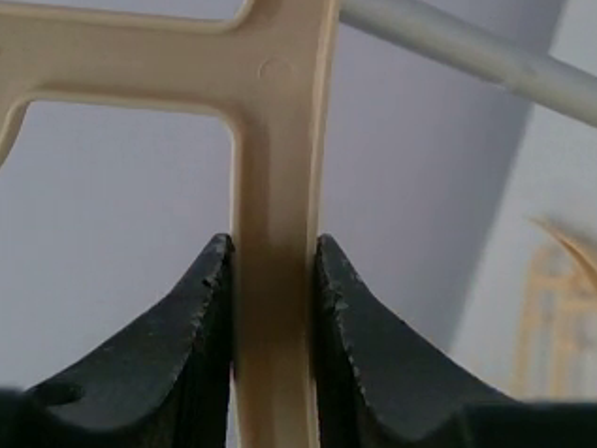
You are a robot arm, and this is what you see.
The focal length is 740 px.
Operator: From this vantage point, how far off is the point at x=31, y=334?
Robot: Roughly 68.1 centimetres.
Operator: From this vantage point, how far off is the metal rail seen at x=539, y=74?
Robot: Roughly 33.4 centimetres.
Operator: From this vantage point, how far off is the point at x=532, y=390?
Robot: Roughly 62.3 centimetres.
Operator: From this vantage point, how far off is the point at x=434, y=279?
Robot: Roughly 80.1 centimetres.
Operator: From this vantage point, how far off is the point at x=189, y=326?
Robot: Roughly 9.7 centimetres.
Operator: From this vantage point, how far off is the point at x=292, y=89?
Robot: Roughly 12.5 centimetres.
